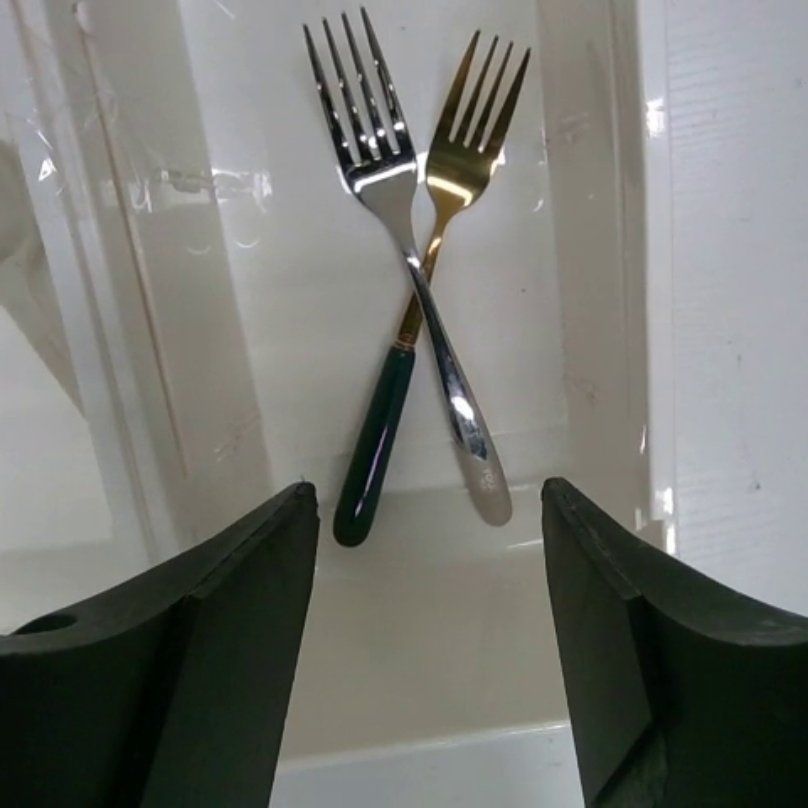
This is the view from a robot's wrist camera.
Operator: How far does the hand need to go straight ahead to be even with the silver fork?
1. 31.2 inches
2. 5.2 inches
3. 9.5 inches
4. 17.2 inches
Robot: 2
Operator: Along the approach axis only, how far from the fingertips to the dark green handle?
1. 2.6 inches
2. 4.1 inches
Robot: 1
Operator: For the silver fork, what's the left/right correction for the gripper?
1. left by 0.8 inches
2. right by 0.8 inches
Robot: 1
